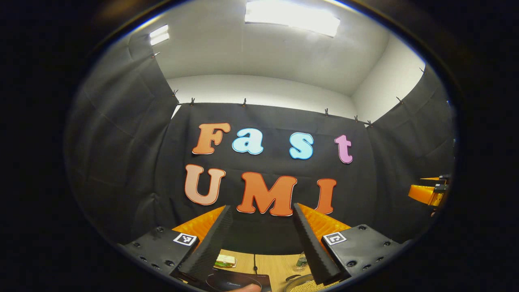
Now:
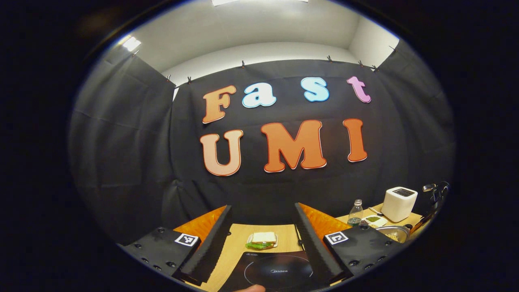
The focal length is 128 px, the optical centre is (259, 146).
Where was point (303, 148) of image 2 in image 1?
[274, 198]
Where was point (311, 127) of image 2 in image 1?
[286, 183]
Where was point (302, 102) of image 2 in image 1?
[285, 158]
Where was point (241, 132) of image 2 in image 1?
[223, 173]
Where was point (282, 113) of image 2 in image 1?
[264, 164]
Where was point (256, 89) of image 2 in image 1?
[248, 134]
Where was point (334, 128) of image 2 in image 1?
[307, 186]
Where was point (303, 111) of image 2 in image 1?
[284, 166]
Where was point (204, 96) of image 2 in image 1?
[200, 126]
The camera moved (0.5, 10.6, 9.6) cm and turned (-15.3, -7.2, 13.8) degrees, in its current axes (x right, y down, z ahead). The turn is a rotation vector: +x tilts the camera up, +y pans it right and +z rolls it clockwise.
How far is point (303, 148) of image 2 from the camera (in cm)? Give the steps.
Same point in image 1: (274, 198)
Lens distortion: too large to triangulate
Depth ≈ 66.2 cm
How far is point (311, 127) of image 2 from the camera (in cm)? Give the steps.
Same point in image 1: (286, 183)
Lens distortion: too large to triangulate
Depth ≈ 66.6 cm
